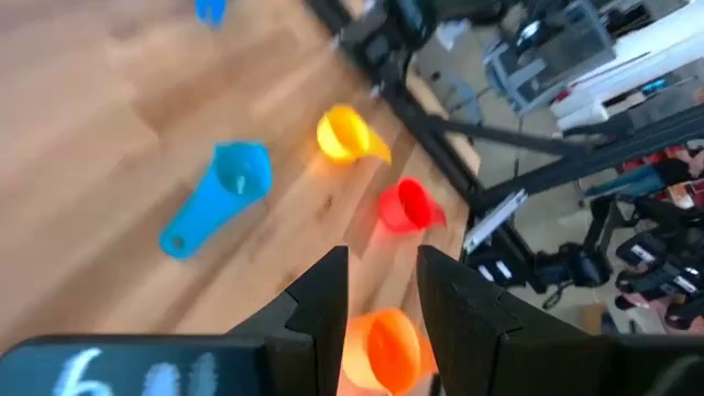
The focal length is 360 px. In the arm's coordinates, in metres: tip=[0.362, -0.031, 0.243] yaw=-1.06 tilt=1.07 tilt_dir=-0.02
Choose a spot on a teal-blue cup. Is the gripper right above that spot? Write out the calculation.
Teal-blue cup: pixel (215, 198)
Where the gripper would land: (142, 345)
Gap right in the picture ≈ 0.022 m
Gap up in the picture ≈ 0.129 m
Picture right, in the arm's axes = (cos(yaw), sin(yaw)) = (cos(-1.06), sin(-1.06)) = (0.489, -0.872)
Picture up, in the arm's axes = (-sin(yaw), cos(yaw)) = (0.872, 0.489)
Move = gap right · picture right + gap up · picture up = 0.022 · (0.489, -0.872) + 0.129 · (0.872, 0.489) = (0.123, 0.044) m
Goal = tip + move = (0.362, -0.031) + (0.123, 0.044) = (0.485, 0.013) m
Distance to move = √(0.123² + 0.044²) = 0.131 m
Lined up (within 0.02 m)? 0.131 ≥ 0.02, so no
